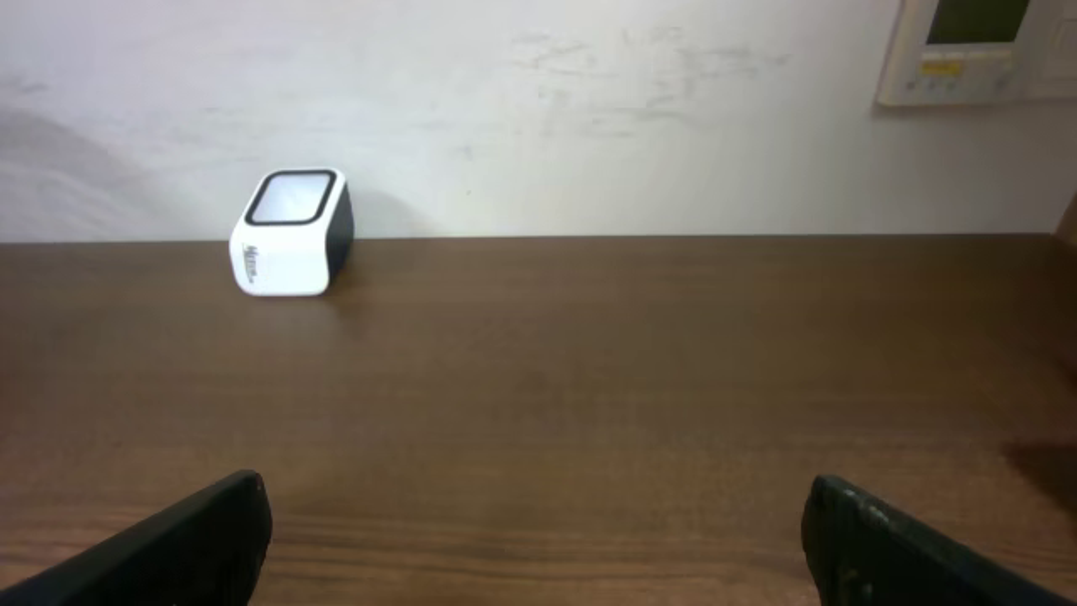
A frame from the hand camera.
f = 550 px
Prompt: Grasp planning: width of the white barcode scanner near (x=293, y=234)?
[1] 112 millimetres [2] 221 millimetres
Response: [1]

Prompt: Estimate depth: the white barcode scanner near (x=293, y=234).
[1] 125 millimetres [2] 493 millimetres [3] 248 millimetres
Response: [2]

